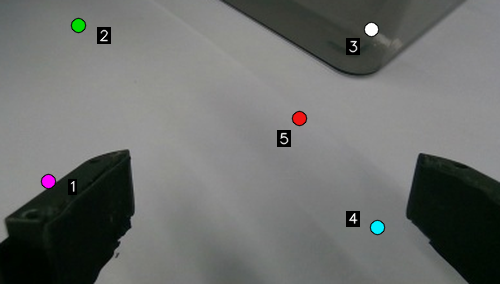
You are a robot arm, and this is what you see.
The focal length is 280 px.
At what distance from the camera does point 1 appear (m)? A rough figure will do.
0.14 m.
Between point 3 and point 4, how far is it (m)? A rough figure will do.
0.15 m.
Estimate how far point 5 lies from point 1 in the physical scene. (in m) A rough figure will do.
0.14 m.
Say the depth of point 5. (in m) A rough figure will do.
0.16 m.
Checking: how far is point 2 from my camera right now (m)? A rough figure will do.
0.22 m.
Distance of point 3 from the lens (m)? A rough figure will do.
0.21 m.
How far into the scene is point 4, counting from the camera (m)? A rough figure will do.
0.13 m.
